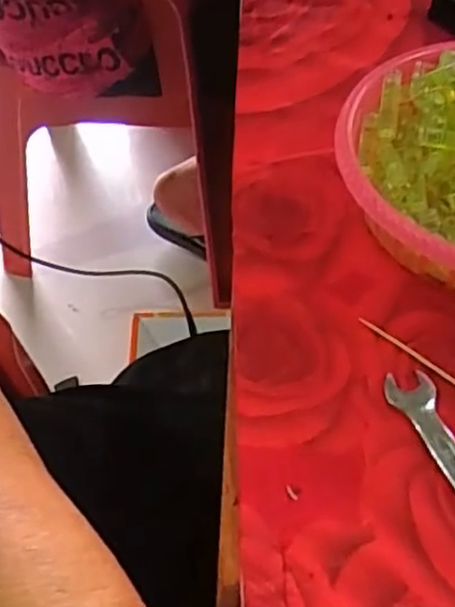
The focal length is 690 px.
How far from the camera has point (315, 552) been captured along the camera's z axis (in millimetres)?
285

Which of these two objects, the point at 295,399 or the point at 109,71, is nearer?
the point at 295,399

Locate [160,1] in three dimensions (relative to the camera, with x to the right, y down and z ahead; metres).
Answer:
(-0.059, -0.265, 0.587)

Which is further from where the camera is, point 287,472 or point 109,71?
point 109,71

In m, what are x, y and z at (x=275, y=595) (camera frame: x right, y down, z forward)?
(0.018, 0.113, 0.275)

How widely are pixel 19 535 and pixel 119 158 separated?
3.402ft

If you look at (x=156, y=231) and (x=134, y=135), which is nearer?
(x=156, y=231)

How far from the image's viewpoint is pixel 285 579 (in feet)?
0.92

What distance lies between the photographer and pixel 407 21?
1.610ft

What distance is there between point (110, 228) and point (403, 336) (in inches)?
29.63

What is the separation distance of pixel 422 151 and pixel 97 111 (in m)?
0.47

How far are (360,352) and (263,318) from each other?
50 millimetres

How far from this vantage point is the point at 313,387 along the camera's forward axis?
32.6 cm

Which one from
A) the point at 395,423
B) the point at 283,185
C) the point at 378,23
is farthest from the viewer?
the point at 378,23

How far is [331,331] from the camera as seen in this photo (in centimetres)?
34.4

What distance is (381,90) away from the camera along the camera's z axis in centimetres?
38.0

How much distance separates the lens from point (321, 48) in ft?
1.52

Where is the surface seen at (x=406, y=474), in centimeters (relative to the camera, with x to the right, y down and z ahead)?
(7.7, 7.3, 30.3)

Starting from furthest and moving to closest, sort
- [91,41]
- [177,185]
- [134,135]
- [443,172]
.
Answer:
[134,135]
[177,185]
[91,41]
[443,172]

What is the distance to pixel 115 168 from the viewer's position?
1178 mm

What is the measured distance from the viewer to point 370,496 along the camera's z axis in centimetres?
29.7

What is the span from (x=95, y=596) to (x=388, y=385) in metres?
0.18

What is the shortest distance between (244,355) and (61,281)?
65.1cm
